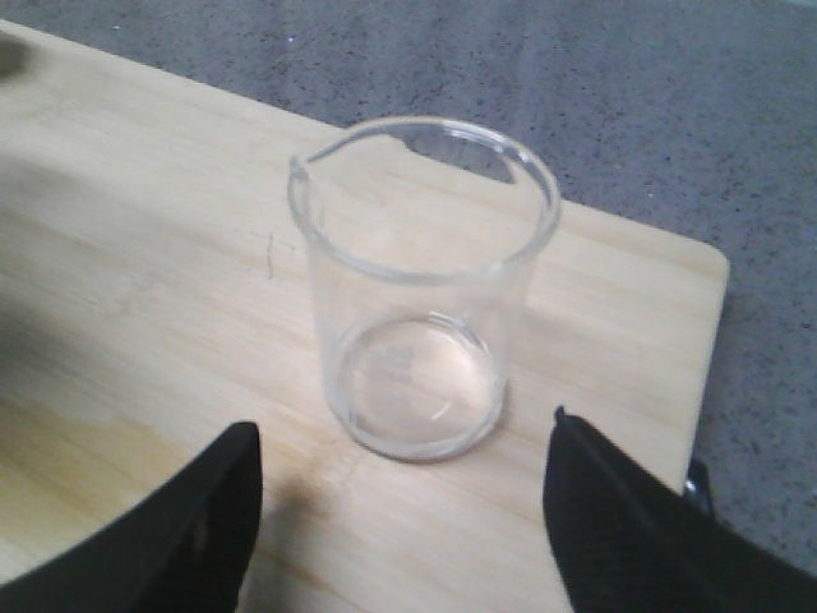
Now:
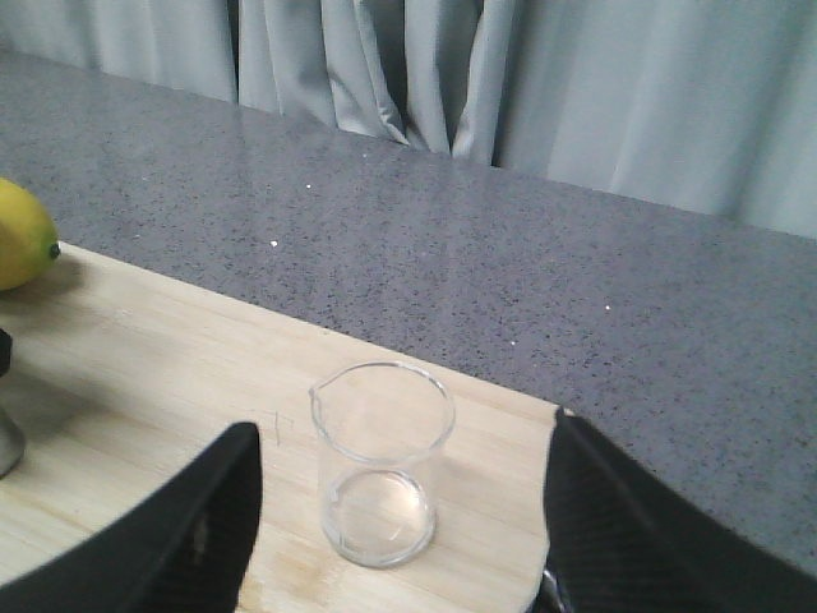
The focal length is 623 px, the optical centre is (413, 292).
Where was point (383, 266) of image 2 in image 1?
[436, 69]
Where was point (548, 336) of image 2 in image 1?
[668, 159]
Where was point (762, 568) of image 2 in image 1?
on the gripper
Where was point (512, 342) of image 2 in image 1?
[616, 165]
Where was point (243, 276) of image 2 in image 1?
[246, 75]
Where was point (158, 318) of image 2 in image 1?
[119, 111]
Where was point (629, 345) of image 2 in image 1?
[788, 173]
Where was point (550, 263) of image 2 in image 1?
[668, 71]
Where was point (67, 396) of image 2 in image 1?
out of view
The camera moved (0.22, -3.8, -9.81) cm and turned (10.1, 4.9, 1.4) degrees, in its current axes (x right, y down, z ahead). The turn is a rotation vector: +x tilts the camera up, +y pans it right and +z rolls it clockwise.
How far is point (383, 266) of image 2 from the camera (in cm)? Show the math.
Same point in image 1: (436, 69)
Lens distortion: small
With the camera's turn undone = (436, 69) rotated by (-10.1, -4.9, -1.4) degrees = (379, 187)
Disparity in y = 187 − 266 = -79 px
Pixels from centre = 187 − 292 = -105 px
Depth = (focal length × move down − pixels from centre × move ahead) / disparity = (623 × (-3.8) − (-105) × (-9.81)) / (-79) = (-2367.4 − 1030.05) / (-79) = -3397.45 / (-79) = 43.0 cm
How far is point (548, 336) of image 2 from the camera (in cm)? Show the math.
Same point in image 1: (668, 159)
Lens distortion: small
With the camera's turn undone = (668, 159) rotated by (-10.1, -4.9, -1.4) degrees = (601, 268)
Disparity in y = 268 − 336 = -68 px
Pixels from centre = 268 − 292 = -24 px
Depth = (focal length × move down − pixels from centre × move ahead) / disparity = (623 × (-3.8) − (-24) × (-9.81)) / (-68) = (-2367.4 − 235.44) / (-68) = -2602.84 / (-68) = 38.3 cm
